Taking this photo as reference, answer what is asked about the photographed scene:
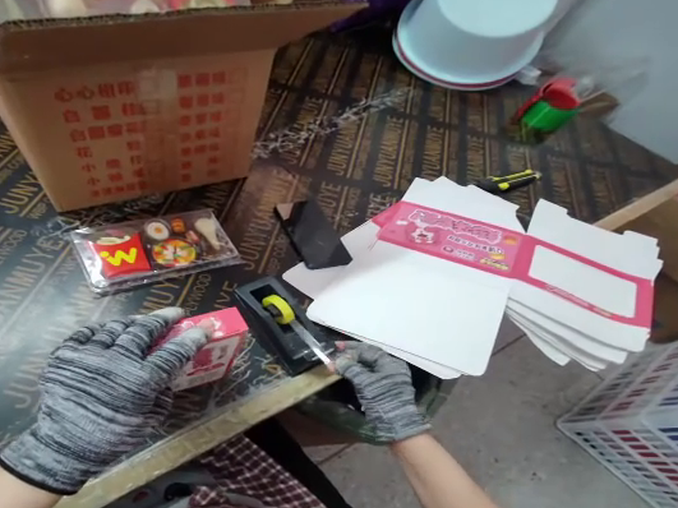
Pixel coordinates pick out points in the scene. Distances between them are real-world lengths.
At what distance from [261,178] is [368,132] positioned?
0.915 feet

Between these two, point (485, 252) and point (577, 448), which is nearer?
point (485, 252)

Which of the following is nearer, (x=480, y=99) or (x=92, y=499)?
(x=92, y=499)

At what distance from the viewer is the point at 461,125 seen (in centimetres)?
95.3

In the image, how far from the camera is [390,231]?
66.3cm

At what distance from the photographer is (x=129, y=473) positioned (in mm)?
319

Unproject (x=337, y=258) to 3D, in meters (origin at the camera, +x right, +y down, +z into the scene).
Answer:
(-0.005, 0.011, 0.609)

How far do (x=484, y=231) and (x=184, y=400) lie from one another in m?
0.551

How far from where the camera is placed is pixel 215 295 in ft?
1.659

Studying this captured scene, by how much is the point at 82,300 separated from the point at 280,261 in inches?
10.66

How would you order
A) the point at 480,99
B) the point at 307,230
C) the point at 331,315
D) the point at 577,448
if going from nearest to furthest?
1. the point at 331,315
2. the point at 307,230
3. the point at 480,99
4. the point at 577,448

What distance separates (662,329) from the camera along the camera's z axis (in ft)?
5.127

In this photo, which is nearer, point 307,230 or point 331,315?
point 331,315

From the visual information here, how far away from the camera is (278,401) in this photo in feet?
1.361

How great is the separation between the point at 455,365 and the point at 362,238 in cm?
27.2

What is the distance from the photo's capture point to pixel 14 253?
18.17 inches

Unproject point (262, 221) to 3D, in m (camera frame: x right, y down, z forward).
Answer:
(-0.116, -0.064, 0.619)

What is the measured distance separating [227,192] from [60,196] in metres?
0.237

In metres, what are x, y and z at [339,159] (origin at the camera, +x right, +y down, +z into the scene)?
(-0.007, -0.214, 0.774)

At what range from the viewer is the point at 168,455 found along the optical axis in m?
0.341

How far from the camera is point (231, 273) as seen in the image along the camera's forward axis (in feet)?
1.767

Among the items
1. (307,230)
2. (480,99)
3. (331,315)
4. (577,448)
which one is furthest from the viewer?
(577,448)

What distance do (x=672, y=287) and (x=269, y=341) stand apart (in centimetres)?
151.1
